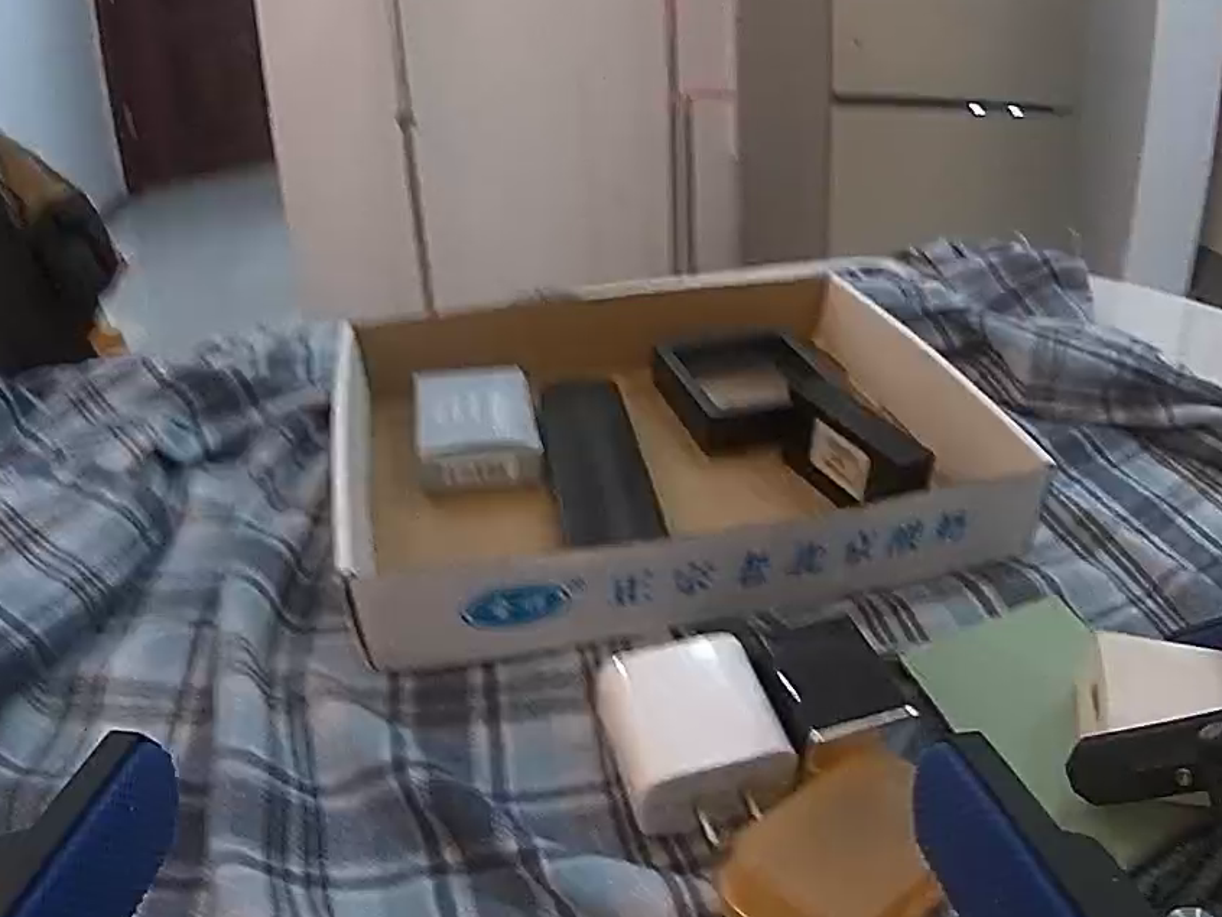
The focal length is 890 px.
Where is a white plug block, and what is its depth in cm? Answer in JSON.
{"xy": [696, 741], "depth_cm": 20.8}
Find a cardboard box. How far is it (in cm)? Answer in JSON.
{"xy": [464, 578], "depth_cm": 24.6}
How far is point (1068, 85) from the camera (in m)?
1.261
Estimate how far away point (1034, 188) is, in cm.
136.8
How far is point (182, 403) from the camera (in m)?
0.402
